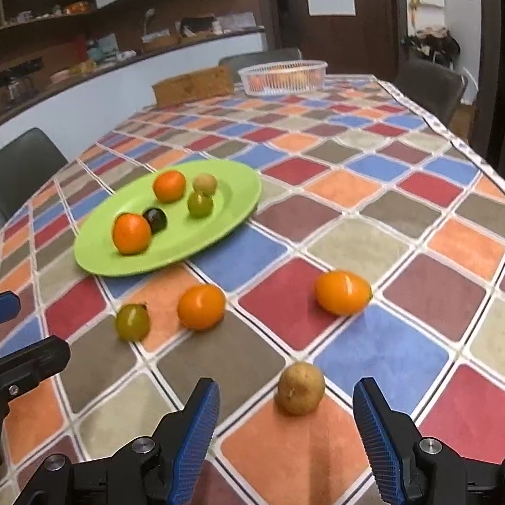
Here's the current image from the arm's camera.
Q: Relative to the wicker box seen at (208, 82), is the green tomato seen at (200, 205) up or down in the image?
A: Down
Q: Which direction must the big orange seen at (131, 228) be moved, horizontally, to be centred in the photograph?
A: Right
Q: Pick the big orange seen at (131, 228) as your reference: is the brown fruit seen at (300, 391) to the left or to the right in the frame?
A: Right
